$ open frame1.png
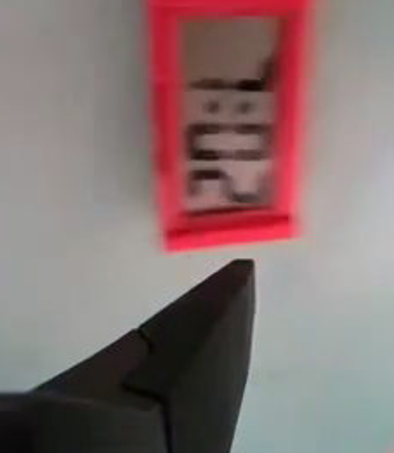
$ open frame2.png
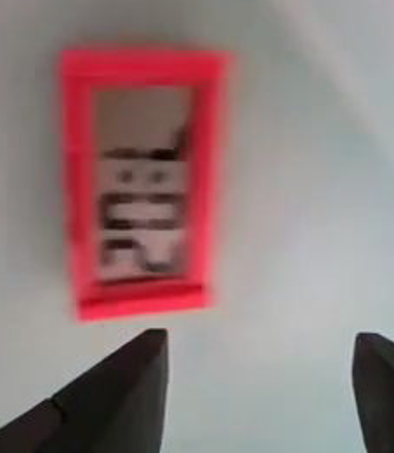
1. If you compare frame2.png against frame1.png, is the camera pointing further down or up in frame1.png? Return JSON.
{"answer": "down"}
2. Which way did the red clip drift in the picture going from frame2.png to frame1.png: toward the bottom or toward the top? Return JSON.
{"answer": "toward the top"}
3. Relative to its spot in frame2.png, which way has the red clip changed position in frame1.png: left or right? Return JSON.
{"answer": "right"}
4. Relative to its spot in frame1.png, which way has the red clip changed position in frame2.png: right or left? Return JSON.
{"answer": "left"}
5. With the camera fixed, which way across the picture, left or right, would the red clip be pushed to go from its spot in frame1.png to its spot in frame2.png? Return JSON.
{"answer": "left"}
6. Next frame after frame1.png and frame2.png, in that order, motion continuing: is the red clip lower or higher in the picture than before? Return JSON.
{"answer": "lower"}
